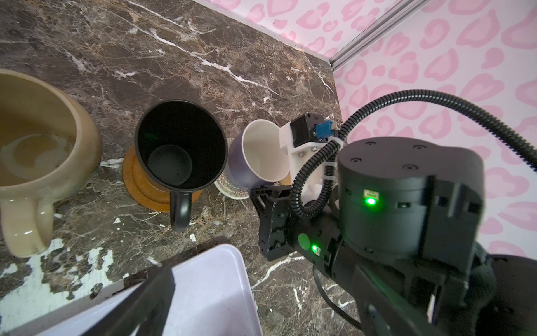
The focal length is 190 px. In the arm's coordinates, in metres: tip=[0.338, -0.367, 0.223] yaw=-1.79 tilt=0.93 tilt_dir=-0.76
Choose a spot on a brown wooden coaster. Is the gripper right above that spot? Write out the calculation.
Brown wooden coaster: pixel (139, 183)
Where the gripper would land: (171, 246)
Gap right in the image ≈ -0.050 m
Gap up in the image ≈ 0.075 m
Image right, in the arm's axes = (cos(yaw), sin(yaw)) = (cos(-1.79), sin(-1.79)) = (-0.217, -0.976)
Image up, in the arm's axes = (-sin(yaw), cos(yaw)) = (0.976, -0.217)
Move = gap right · image right + gap up · image up = -0.050 · (-0.217, -0.976) + 0.075 · (0.976, -0.217) = (0.084, 0.033) m
Goal = tip + move = (0.338, -0.367) + (0.084, 0.033) = (0.422, -0.334) m
Length of the move = √(0.084² + 0.033²) = 0.090 m
Lined up (within 0.02 m)? 0.090 ≥ 0.02, so no
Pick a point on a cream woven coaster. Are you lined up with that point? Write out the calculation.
Cream woven coaster: pixel (229, 189)
Where the gripper would land: (171, 246)
Gap right in the image ≈ 0.077 m
Gap up in the image ≈ 0.081 m
Image right, in the arm's axes = (cos(yaw), sin(yaw)) = (cos(-1.79), sin(-1.79)) = (-0.217, -0.976)
Image up, in the arm's axes = (-sin(yaw), cos(yaw)) = (0.976, -0.217)
Move = gap right · image right + gap up · image up = 0.077 · (-0.217, -0.976) + 0.081 · (0.976, -0.217) = (0.062, -0.093) m
Goal = tip + move = (0.338, -0.367) + (0.062, -0.093) = (0.400, -0.460) m
Length of the move = √(0.062² + (-0.093)²) = 0.112 m
Lined up (within 0.02 m)? 0.112 ≥ 0.02, so no
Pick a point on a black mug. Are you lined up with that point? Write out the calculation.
Black mug: pixel (179, 151)
Where the gripper would land: (171, 246)
Gap right in the image ≈ -0.009 m (measured parallel to the ground, though from here the point appears right of the landing spot)
Gap up in the image ≈ 0.122 m
Image right, in the arm's axes = (cos(yaw), sin(yaw)) = (cos(-1.79), sin(-1.79)) = (-0.217, -0.976)
Image up, in the arm's axes = (-sin(yaw), cos(yaw)) = (0.976, -0.217)
Move = gap right · image right + gap up · image up = -0.009 · (-0.217, -0.976) + 0.122 · (0.976, -0.217) = (0.121, -0.018) m
Goal = tip + move = (0.338, -0.367) + (0.121, -0.018) = (0.459, -0.385) m
Length of the move = √(0.121² + (-0.018)²) = 0.122 m
Lined up (within 0.02 m)? 0.122 ≥ 0.02, so no
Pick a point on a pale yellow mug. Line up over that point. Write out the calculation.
Pale yellow mug: pixel (43, 145)
Where the gripper would land: (171, 246)
Gap right in the image ≈ -0.143 m
Gap up in the image ≈ 0.102 m
Image right, in the arm's axes = (cos(yaw), sin(yaw)) = (cos(-1.79), sin(-1.79)) = (-0.217, -0.976)
Image up, in the arm's axes = (-sin(yaw), cos(yaw)) = (0.976, -0.217)
Move = gap right · image right + gap up · image up = -0.143 · (-0.217, -0.976) + 0.102 · (0.976, -0.217) = (0.131, 0.117) m
Goal = tip + move = (0.338, -0.367) + (0.131, 0.117) = (0.469, -0.250) m
Length of the move = √(0.131² + 0.117²) = 0.176 m
Lined up before moving (within 0.02 m)? 0.176 ≥ 0.02, so no
